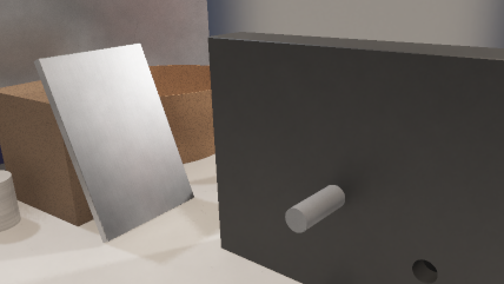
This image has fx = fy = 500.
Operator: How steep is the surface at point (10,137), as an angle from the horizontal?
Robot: around 90 deg
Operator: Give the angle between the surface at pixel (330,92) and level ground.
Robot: around 90 deg
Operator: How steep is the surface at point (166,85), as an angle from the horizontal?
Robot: around 83 deg
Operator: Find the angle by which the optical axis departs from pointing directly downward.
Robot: around 72 deg
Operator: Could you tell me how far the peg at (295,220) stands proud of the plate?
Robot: around 3.8 cm
